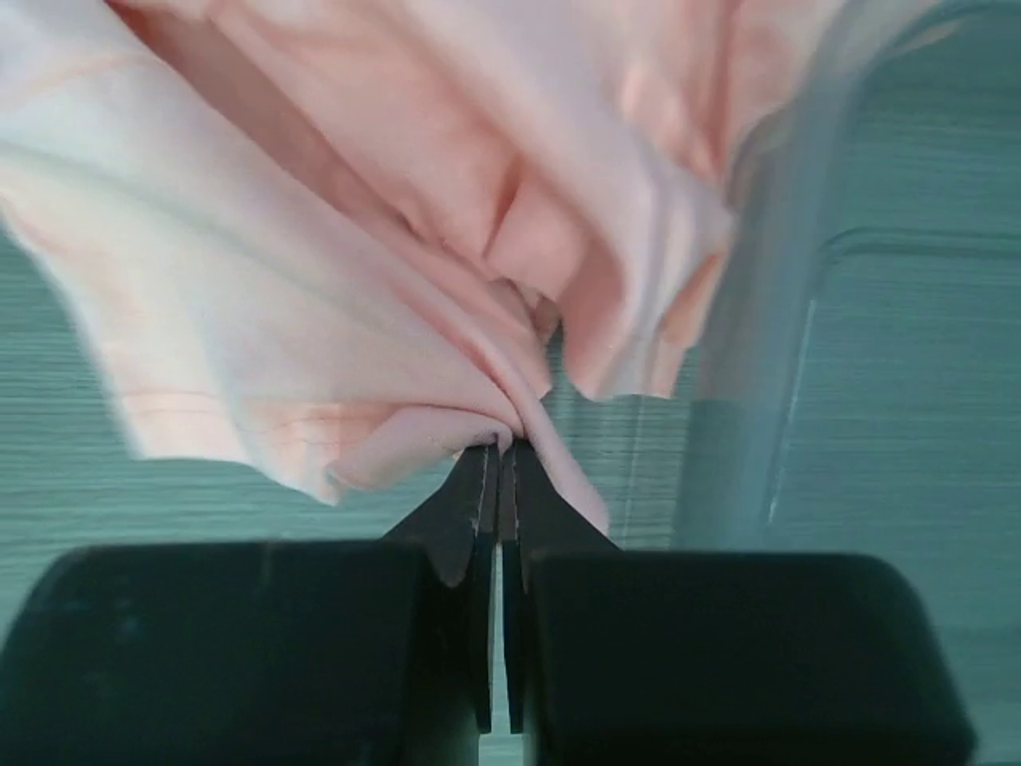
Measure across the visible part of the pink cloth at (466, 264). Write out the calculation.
True span ≈ 17.6 cm
Edges: (40, 264), (720, 264)
Span in pixels = 720 - 40 = 680 px
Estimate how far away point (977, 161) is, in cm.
21.8
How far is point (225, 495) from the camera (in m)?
0.21
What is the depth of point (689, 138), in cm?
17.3
